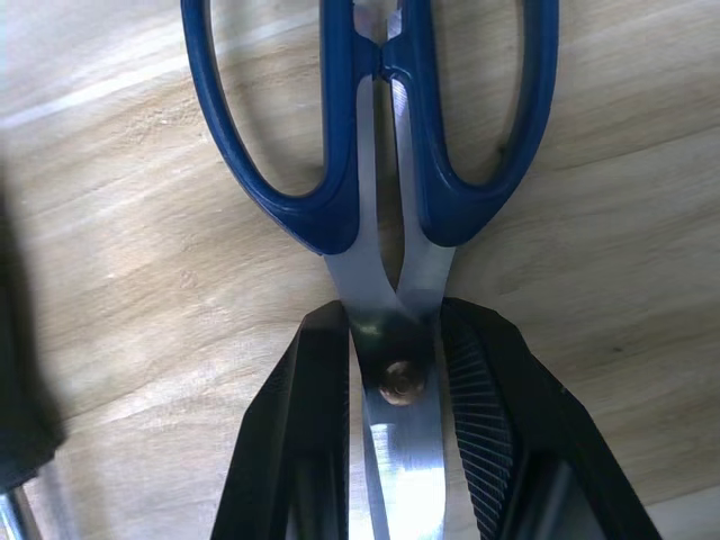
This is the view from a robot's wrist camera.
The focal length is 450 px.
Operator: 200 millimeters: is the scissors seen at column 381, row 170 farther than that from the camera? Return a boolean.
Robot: False
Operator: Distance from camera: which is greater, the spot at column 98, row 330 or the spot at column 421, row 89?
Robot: The spot at column 98, row 330.
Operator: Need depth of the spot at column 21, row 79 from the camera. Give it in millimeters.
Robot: Approximately 107 millimeters.
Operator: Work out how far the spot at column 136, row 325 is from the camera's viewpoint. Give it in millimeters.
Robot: Approximately 111 millimeters.
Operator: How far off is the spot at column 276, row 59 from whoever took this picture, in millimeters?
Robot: Approximately 100 millimeters.
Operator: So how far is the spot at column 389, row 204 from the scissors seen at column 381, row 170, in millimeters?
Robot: Approximately 7 millimeters.
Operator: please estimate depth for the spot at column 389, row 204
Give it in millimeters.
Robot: Approximately 94 millimeters.
